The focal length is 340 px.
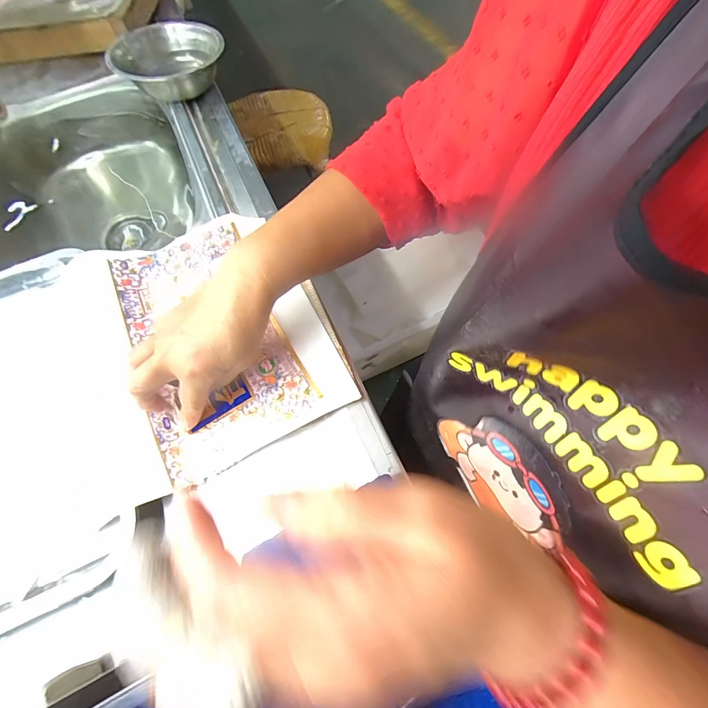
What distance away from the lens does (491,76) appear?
0.659 feet

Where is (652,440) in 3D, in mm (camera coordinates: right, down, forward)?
(134, 39, 150)

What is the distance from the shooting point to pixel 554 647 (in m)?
0.12

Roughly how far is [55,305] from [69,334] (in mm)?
36

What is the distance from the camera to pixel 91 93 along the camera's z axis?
612 millimetres

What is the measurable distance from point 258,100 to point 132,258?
0.84m

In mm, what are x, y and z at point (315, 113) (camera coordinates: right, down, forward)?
(-100, -639, 917)

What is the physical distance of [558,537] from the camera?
0.21m

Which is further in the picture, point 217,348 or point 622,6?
point 217,348

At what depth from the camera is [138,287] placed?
15.33 inches

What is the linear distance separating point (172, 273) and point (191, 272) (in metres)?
0.02

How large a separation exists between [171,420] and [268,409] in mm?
91

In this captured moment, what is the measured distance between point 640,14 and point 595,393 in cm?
16.3

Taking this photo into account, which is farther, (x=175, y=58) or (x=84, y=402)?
(x=175, y=58)

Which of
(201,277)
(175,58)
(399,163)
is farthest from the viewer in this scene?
(175,58)

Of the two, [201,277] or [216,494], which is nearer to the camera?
[216,494]

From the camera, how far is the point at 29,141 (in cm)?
58.1

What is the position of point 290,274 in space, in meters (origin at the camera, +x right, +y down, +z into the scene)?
(-0.051, -0.065, 0.282)

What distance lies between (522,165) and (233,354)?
0.776 ft

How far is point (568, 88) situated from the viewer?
0.17 m

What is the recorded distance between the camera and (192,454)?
309 mm

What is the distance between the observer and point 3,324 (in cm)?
40.7

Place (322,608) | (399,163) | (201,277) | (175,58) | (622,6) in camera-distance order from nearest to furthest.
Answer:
(322,608)
(622,6)
(399,163)
(201,277)
(175,58)
